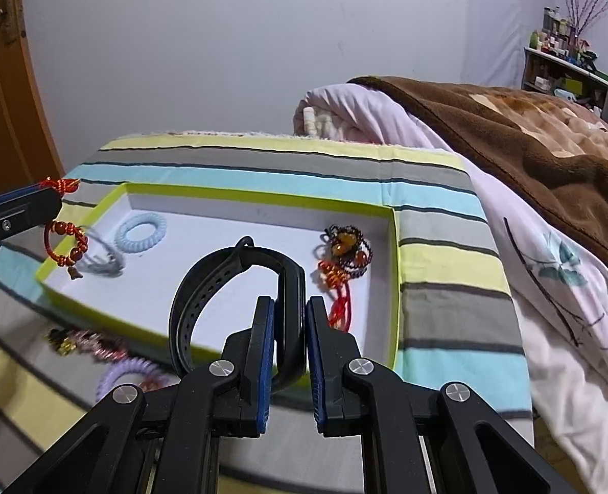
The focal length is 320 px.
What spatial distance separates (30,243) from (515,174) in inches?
29.20

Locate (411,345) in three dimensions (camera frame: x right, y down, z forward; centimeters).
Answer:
(7.3, 6.7, 19.7)

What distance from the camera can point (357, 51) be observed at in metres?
1.238

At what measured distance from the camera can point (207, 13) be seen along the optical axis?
3.086 feet

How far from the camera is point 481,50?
4.606ft

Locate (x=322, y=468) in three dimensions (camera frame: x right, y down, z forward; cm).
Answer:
(1.2, 12.3, 14.2)

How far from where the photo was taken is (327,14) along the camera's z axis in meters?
1.082

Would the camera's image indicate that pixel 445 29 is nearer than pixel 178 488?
No

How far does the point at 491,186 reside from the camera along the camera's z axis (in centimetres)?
41.0

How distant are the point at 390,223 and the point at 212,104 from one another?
1.214m

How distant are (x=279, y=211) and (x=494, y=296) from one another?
7.99 inches

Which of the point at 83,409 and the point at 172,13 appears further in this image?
the point at 172,13

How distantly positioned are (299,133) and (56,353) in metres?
0.715

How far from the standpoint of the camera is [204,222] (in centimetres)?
29.4

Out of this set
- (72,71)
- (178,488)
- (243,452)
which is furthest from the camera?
(72,71)

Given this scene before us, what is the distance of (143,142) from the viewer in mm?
456

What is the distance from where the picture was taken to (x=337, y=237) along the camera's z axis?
0.812 ft
